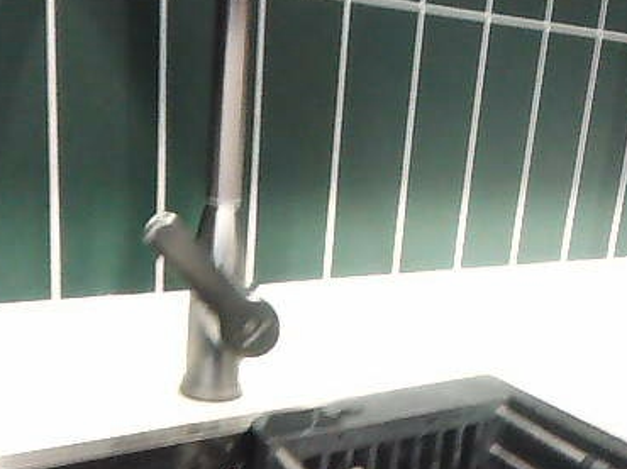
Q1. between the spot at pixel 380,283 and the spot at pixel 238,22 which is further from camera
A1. the spot at pixel 380,283

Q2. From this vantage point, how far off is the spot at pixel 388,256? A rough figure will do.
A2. 28 inches

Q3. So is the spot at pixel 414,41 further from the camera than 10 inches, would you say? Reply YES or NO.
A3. YES

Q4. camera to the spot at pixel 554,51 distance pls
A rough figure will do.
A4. 30 inches

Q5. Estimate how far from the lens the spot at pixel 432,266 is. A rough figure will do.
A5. 29 inches

